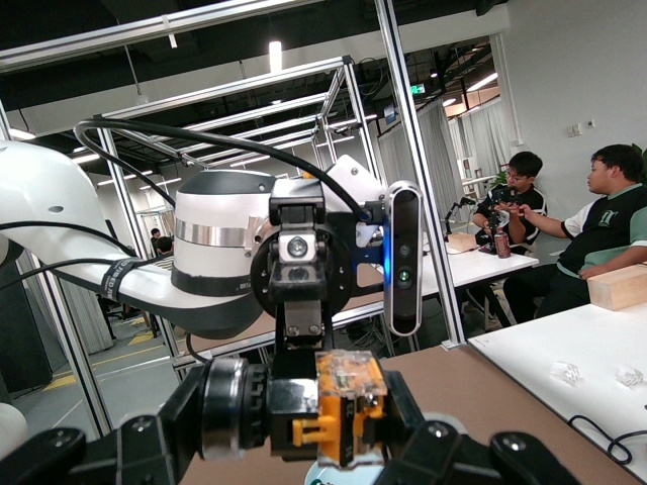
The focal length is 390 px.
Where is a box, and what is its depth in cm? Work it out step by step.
Pixel: (621, 288)
Endpoints: (615, 271), (625, 307)
Size in pixels = √((625 - 615)² + (307 - 271)²) = 37 px
True size ≈ 12.1 cm
Depth = focal length · true size / size in pixels = 390 · 12.1 / 37 = 127.5 cm
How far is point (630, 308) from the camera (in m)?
1.249
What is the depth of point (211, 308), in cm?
34.8
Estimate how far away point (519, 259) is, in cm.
219.6
